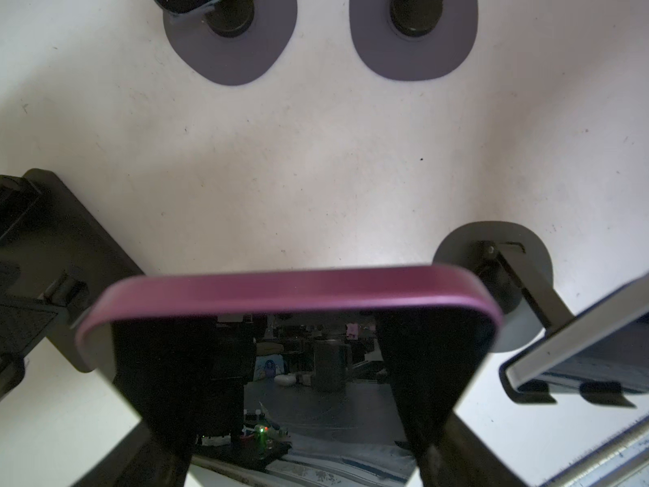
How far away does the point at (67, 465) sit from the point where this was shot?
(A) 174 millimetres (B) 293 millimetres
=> (A) 174 millimetres
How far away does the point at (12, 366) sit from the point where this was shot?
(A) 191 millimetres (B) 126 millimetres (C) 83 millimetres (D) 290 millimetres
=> (B) 126 millimetres
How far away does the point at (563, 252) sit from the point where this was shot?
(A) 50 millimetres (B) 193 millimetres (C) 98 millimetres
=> (B) 193 millimetres
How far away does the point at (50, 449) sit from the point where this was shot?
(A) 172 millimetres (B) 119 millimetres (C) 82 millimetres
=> (A) 172 millimetres
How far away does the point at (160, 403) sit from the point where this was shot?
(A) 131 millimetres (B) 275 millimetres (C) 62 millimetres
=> (C) 62 millimetres
